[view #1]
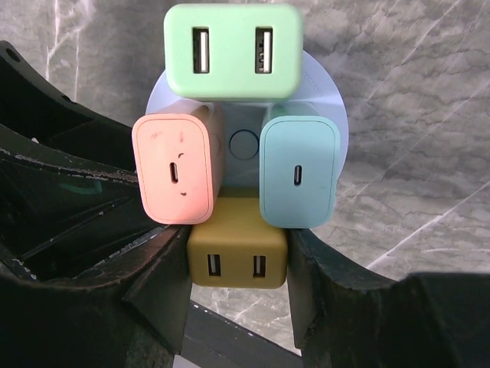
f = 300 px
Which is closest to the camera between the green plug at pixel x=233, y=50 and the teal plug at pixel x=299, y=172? green plug
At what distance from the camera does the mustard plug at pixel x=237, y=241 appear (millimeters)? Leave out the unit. 114
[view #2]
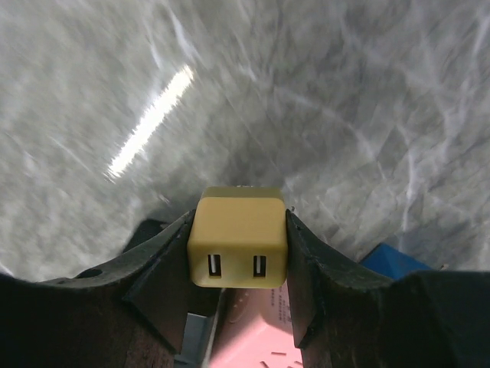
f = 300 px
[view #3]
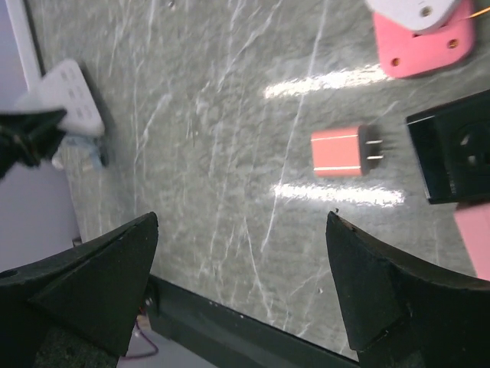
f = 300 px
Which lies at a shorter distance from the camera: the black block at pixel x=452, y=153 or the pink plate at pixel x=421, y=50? black block
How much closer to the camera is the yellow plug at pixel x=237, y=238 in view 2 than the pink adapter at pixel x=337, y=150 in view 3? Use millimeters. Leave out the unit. 140
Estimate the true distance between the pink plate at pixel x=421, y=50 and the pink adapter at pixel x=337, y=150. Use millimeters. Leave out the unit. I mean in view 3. 92
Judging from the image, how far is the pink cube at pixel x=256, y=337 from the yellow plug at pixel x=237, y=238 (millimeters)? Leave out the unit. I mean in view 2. 69
